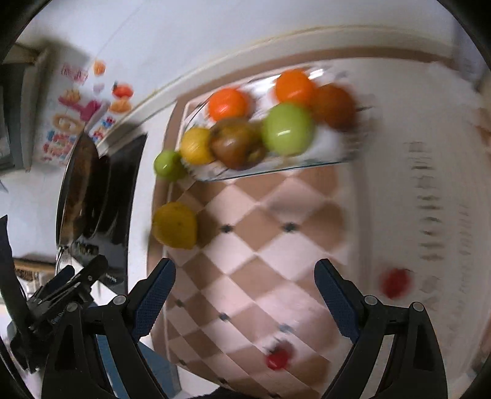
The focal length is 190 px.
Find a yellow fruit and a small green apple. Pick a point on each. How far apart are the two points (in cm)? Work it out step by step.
Yellow fruit: pixel (175, 224), depth ≈ 22.3 cm
Small green apple: pixel (169, 164), depth ≈ 26.2 cm
Gap in the image plane ≈ 8.9 cm
Depth gap = 26.2 − 22.3 = 3.9 cm
Distance = √(gap in the image plane² + depth gap²) = √(8.9² + 3.9²) = 9.7 cm
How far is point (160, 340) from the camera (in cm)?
26.5
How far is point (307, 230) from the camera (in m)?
0.199
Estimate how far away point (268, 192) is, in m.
0.229
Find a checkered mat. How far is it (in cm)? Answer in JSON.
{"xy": [261, 245], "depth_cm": 22.0}
